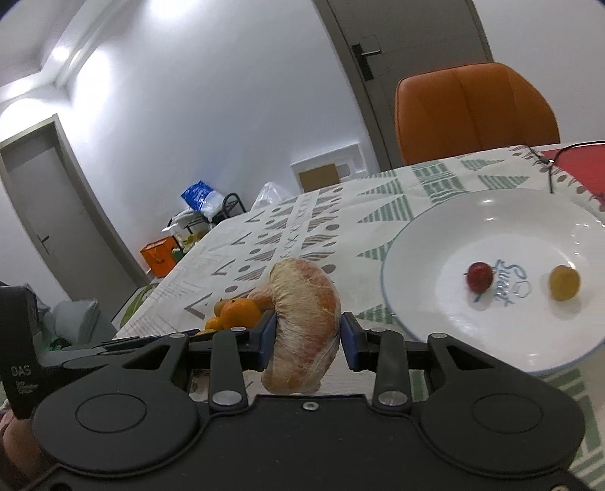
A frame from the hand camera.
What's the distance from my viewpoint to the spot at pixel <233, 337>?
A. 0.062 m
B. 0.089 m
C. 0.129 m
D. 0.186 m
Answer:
B
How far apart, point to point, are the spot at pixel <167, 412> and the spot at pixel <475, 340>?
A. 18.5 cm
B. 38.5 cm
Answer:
A
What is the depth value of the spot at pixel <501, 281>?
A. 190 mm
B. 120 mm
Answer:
A
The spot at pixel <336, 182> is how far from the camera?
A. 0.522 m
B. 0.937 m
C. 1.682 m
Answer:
C
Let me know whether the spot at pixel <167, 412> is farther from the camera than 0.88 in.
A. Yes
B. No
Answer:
A
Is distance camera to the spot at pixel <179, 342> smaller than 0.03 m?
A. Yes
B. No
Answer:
B
